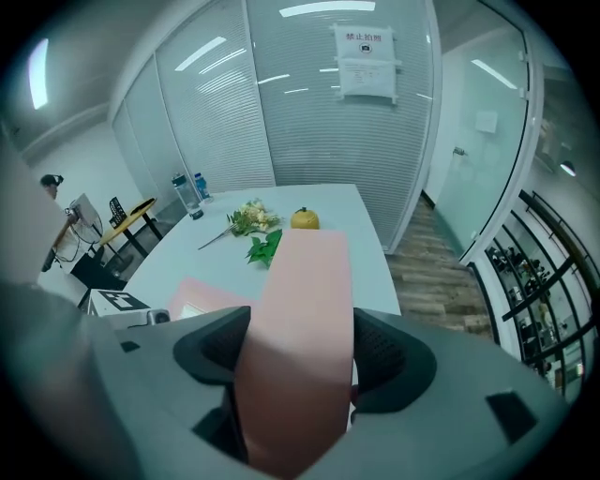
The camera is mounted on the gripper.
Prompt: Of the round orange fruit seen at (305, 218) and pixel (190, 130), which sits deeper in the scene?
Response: pixel (190, 130)

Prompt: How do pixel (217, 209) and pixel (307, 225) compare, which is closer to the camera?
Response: pixel (307, 225)

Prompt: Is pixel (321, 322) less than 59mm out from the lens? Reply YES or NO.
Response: NO

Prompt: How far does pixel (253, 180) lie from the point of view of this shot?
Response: around 1184mm

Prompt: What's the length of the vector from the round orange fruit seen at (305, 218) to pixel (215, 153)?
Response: around 1238mm

